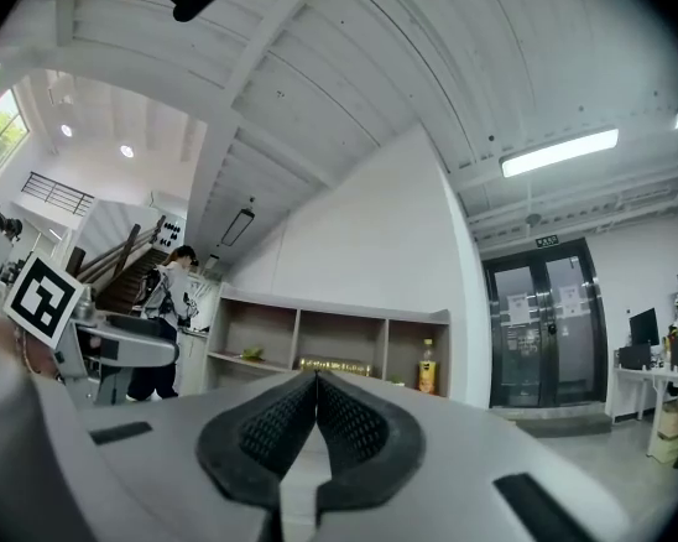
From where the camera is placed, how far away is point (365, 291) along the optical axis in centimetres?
117.6

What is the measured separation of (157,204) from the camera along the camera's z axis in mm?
3543

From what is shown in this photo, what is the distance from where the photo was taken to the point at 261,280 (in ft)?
8.370

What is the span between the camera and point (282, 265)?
2.193 meters

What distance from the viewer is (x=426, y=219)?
103.2 cm

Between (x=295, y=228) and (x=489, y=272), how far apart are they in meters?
3.404

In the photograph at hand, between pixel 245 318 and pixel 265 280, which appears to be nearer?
pixel 245 318

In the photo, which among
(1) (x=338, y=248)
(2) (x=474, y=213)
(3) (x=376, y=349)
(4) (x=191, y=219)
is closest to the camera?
(3) (x=376, y=349)

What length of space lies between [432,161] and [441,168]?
10.7 cm

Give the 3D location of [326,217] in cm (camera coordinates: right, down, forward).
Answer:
(-12.7, -54.5, 184.8)

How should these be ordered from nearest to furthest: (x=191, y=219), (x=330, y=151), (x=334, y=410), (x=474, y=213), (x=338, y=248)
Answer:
(x=334, y=410) < (x=338, y=248) < (x=330, y=151) < (x=474, y=213) < (x=191, y=219)

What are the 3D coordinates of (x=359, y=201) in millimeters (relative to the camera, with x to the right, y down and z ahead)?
(177, -593, 1544)

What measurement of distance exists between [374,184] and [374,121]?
0.596m

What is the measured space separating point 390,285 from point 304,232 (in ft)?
4.342

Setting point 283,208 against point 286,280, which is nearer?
point 286,280

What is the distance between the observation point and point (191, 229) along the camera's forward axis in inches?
108.65

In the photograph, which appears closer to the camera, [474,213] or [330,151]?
[330,151]

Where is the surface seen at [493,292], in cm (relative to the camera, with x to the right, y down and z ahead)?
(278.7, 35.4, 288.3)

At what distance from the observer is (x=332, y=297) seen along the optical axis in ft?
4.510

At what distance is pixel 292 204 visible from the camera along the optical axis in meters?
2.459

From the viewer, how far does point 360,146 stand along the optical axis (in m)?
1.636

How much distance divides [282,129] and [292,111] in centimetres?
20.1

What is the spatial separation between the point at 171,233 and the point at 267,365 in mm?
8216
